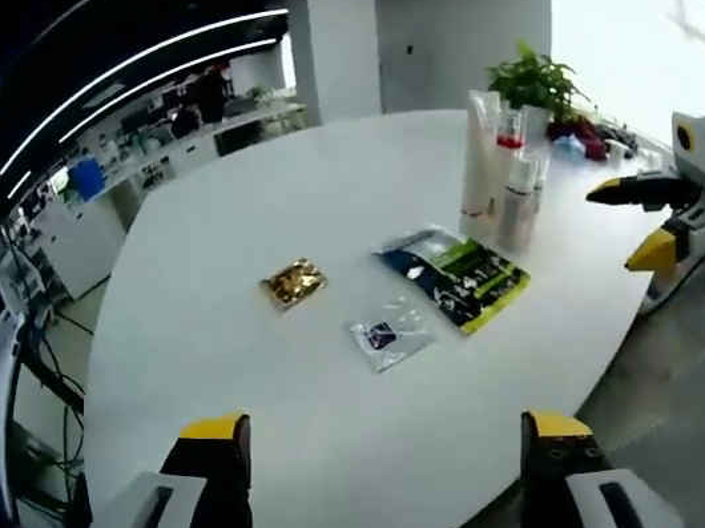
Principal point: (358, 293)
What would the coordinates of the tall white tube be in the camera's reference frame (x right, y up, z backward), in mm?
[110, 157, -272]
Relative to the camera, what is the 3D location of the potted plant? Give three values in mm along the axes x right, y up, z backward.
[529, 713, -618]
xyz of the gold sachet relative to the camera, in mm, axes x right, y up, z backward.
[-94, 15, -308]
